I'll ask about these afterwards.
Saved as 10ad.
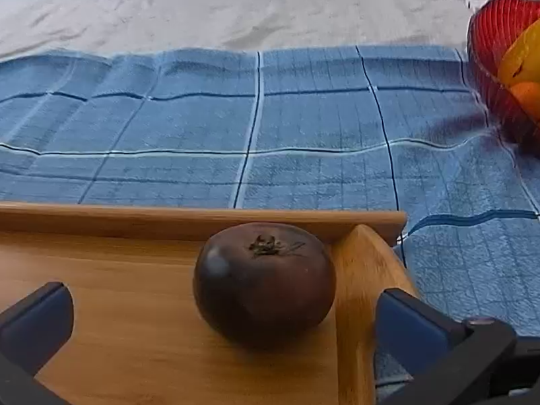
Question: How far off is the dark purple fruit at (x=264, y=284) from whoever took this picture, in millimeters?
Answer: Approximately 206 millimetres

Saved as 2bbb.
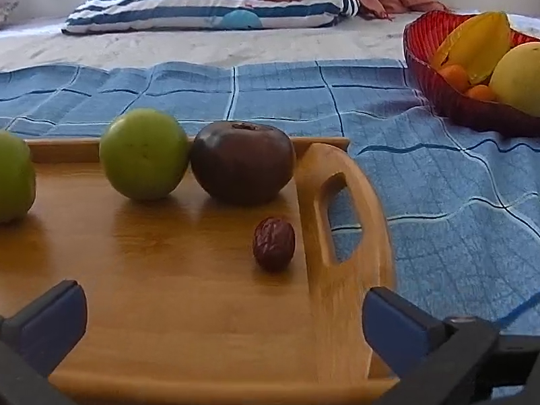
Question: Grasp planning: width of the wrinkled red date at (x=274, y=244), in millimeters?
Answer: Approximately 21 millimetres

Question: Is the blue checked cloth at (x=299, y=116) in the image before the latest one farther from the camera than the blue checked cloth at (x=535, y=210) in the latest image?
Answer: Yes

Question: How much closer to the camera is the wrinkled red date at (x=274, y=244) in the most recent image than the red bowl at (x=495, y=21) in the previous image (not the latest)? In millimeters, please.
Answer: 178 millimetres

